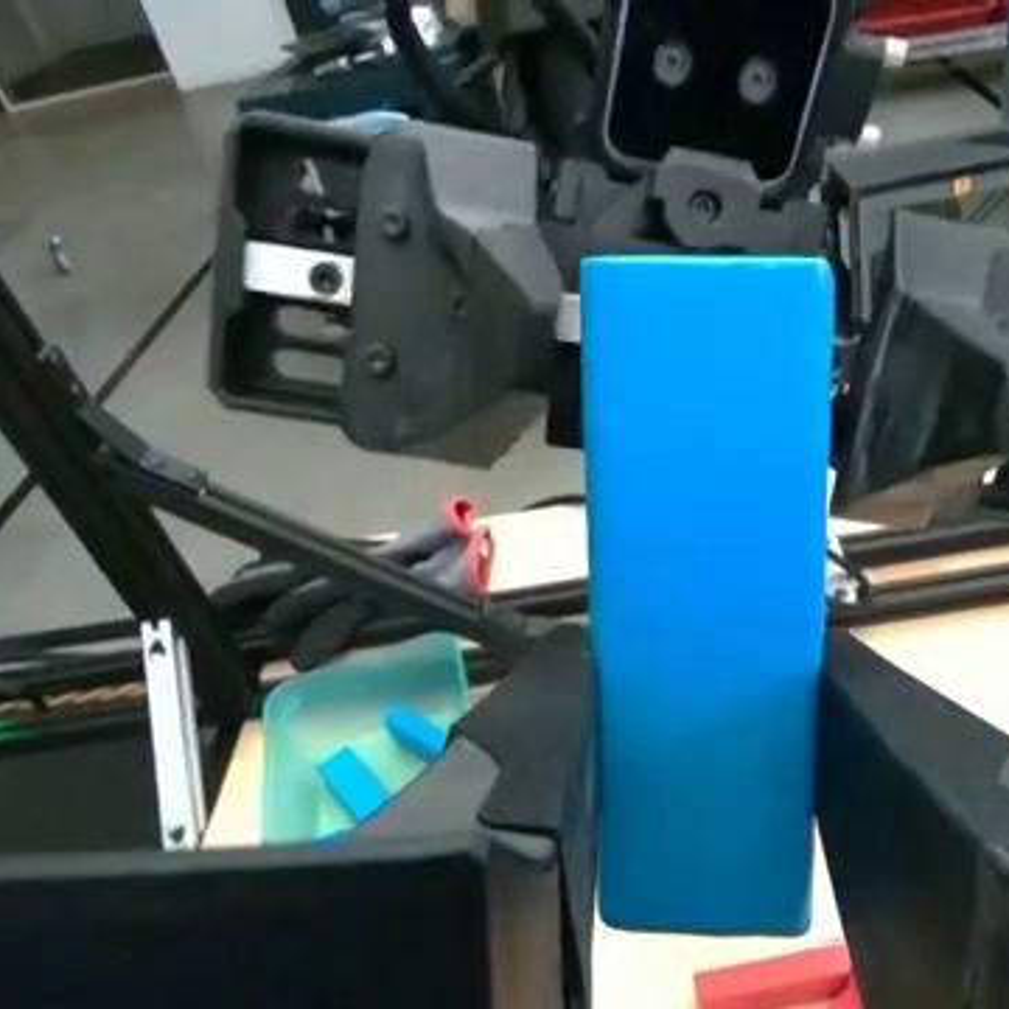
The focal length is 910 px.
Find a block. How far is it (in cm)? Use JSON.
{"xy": [704, 573], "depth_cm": 9.1}
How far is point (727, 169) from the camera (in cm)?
19.1
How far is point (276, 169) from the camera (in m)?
0.170
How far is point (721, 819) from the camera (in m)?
0.095
